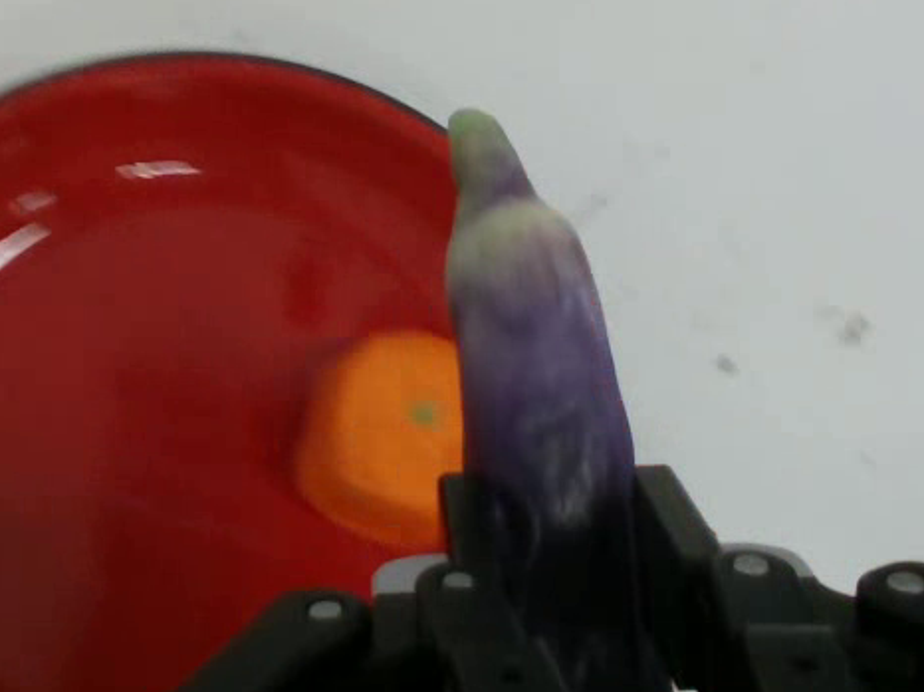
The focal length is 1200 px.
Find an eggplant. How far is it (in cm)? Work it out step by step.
Location: (538, 423)
Edges: (464, 432), (623, 407)
Span in the image = sqrt((623 - 464)^2 + (432 - 407)^2) = 161 px
Actual span: about 2.6 cm
Depth = focal length * actual span / span in the image = 1200 * 2.6 / 161 = 19.4 cm
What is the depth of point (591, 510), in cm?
18.9
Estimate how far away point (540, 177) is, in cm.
40.0
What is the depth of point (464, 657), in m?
0.126
